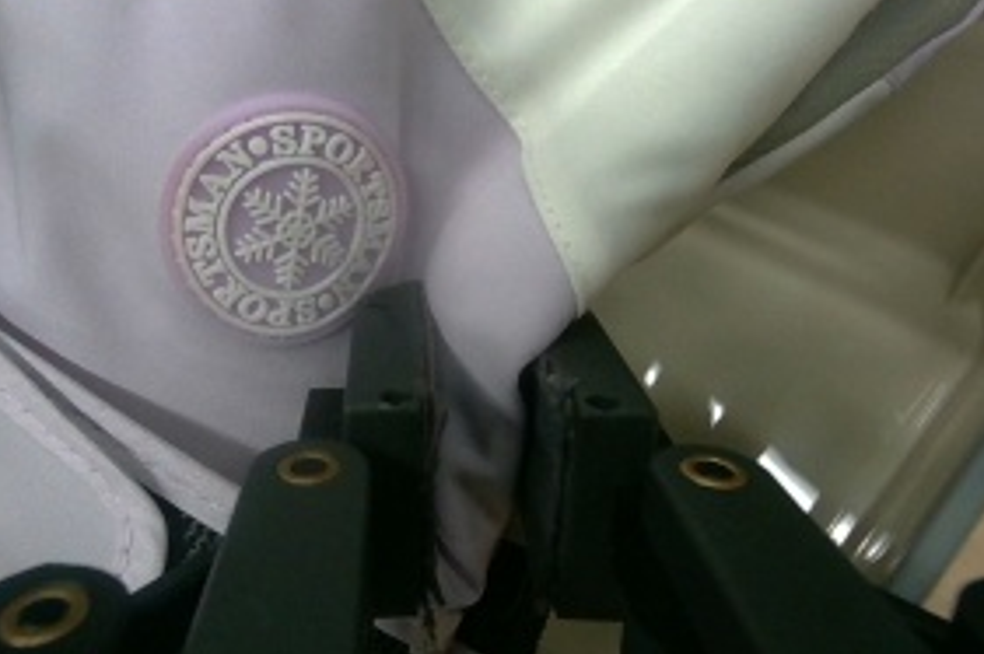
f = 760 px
<question>What's the range from the camera to the snowflake badge?</question>
<answer>Looks like 3.5 in.</answer>
<question>Before I pick it up, is the snowflake badge wider than 0.5 in? Yes or no?</question>
<answer>Yes.</answer>
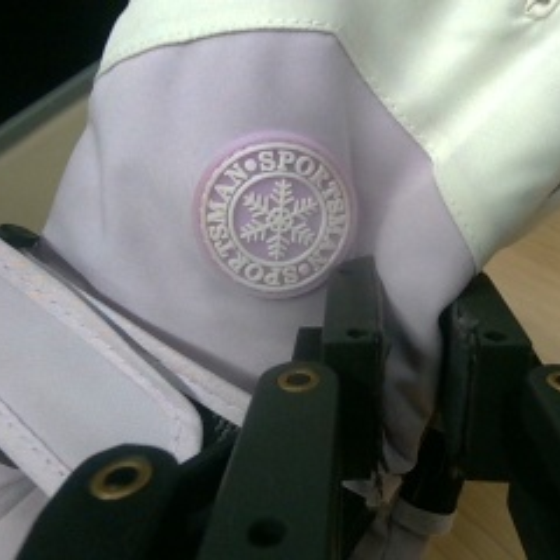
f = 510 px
<question>What's the range from the camera to the snowflake badge?</question>
<answer>Looks like 3.5 in.</answer>
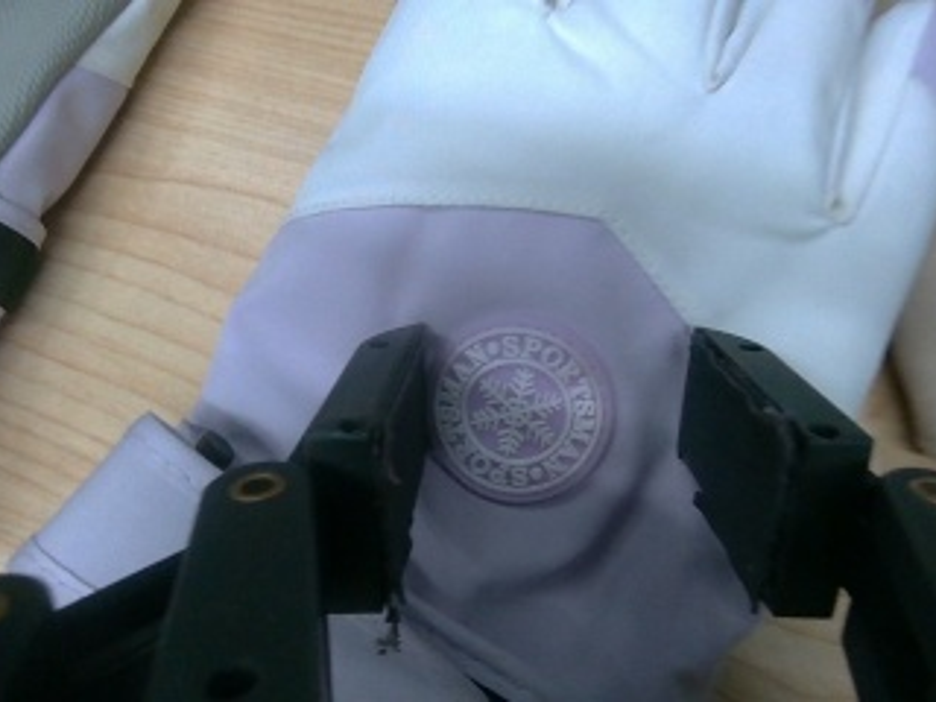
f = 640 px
<question>What's the range from the camera to the white glove at x=621, y=171?</question>
<answer>Looks like 4.0 in.</answer>
